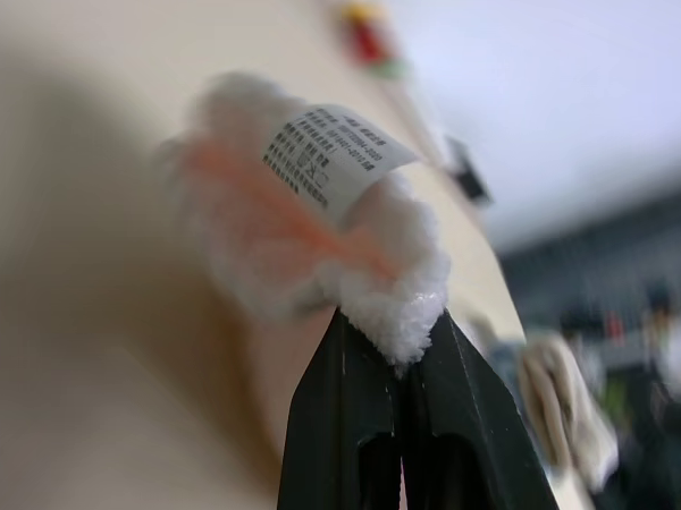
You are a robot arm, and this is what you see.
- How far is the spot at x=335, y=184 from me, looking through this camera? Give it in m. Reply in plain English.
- From the lens, the spot at x=335, y=184 is about 0.090 meters away.
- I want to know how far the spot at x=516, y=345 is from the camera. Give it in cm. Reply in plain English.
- The range from the camera to the spot at x=516, y=345 is 50.1 centimeters.
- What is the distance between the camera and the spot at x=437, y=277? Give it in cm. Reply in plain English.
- The camera is separated from the spot at x=437, y=277 by 7.3 centimeters.
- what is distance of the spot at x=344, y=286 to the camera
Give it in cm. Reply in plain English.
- The distance between the lens and the spot at x=344, y=286 is 7.8 centimeters.
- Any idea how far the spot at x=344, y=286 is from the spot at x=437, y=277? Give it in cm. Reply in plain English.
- The spot at x=437, y=277 lies at a distance from the spot at x=344, y=286 of about 1.6 centimeters.
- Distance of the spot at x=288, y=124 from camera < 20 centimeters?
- Yes.
